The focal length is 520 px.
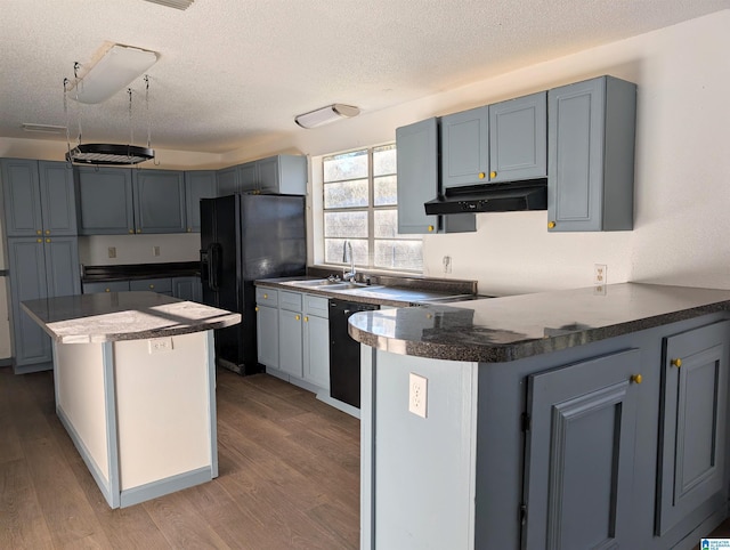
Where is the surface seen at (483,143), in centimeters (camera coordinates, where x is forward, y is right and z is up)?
(320, 72, 81)

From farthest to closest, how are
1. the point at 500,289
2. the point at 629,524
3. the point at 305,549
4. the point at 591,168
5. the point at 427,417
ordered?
the point at 500,289 > the point at 591,168 > the point at 305,549 > the point at 629,524 > the point at 427,417

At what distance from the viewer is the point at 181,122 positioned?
4941 millimetres

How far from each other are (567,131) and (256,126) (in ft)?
10.8

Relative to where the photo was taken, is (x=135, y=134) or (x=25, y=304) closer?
(x=25, y=304)

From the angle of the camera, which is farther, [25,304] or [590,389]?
[25,304]

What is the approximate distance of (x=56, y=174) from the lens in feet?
17.6

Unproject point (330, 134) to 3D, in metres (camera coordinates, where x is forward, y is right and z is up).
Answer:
(5.08, -0.34, 1.37)

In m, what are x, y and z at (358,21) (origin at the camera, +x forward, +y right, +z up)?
(2.59, -0.03, 1.26)

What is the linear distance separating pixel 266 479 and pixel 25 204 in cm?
408

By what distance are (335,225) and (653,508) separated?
384 cm

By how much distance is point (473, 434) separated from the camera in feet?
4.70

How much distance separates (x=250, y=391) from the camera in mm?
4562

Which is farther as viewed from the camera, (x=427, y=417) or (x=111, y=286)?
(x=111, y=286)

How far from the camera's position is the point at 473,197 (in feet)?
10.8

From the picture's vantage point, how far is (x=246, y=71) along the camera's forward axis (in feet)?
11.1

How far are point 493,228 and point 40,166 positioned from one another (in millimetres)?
4546

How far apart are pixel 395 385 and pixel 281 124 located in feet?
13.1

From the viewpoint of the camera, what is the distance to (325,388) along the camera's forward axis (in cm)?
425

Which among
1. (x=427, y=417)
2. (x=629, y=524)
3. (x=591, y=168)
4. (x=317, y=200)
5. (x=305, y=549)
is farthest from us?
(x=317, y=200)

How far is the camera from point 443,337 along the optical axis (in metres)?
1.53

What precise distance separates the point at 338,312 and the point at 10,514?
2255 mm

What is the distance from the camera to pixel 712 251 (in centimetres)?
263
